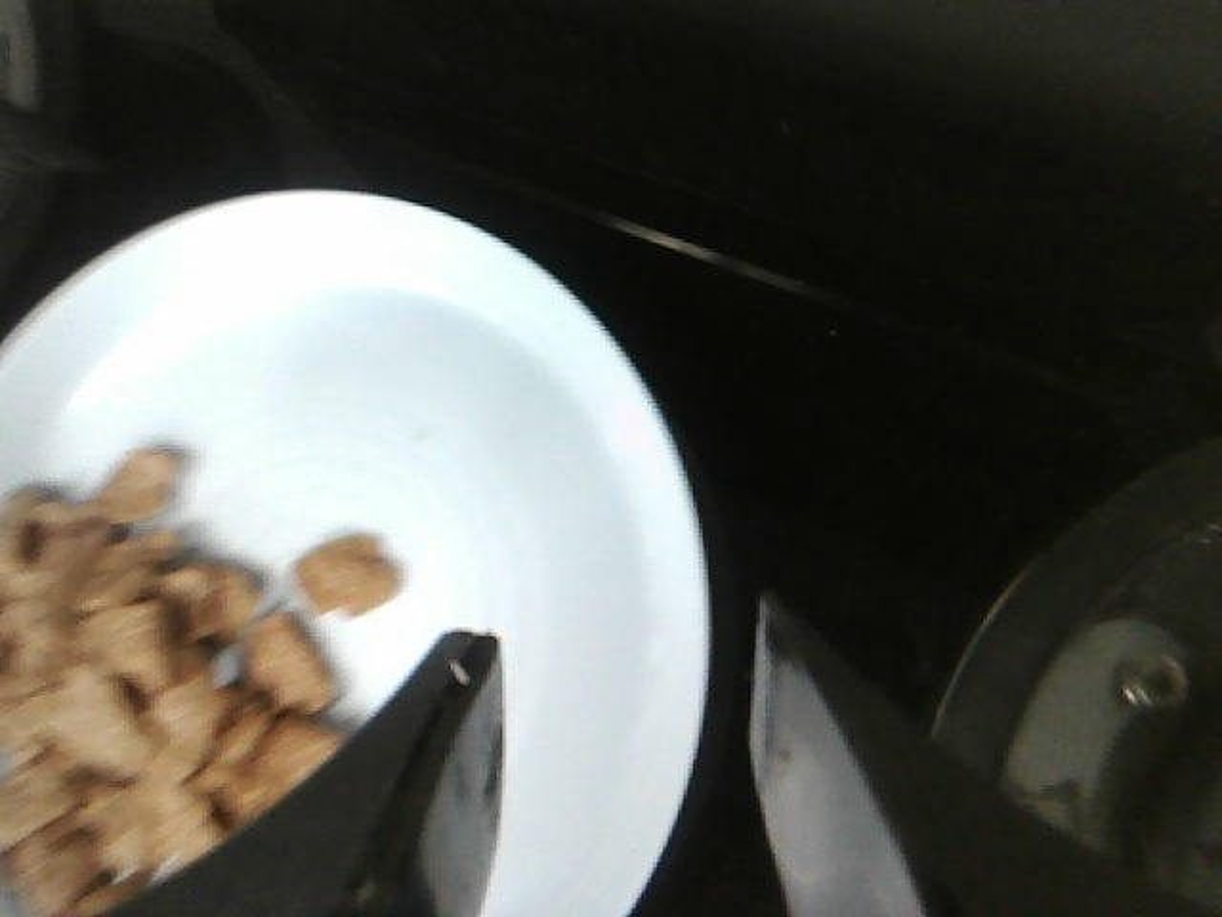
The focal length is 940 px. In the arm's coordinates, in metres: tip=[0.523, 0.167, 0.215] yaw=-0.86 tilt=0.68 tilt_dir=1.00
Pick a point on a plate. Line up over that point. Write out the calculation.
Plate: pixel (354, 358)
Where the gripper would land: (700, 701)
Gap right in the image: about -0.078 m
Gap up in the image: about 0.079 m
Image right, in the arm's axes = (cos(yaw), sin(yaw)) = (cos(-0.86), sin(-0.86)) = (0.652, -0.758)
Image up, in the arm's axes = (-sin(yaw), cos(yaw)) = (0.758, 0.652)
Move = gap right * image right + gap up * image up = -0.078 * (0.652, -0.758) + 0.079 * (0.758, 0.652) = (0.009, 0.111) m
New position = tip + move = (0.523, 0.167) + (0.009, 0.111) = (0.532, 0.278) m
Distance to move = sqrt(0.009^2 + 0.111^2) = 0.111 m
Lined up to begin with (within 0.02 m)? 0.111 >= 0.02, so no
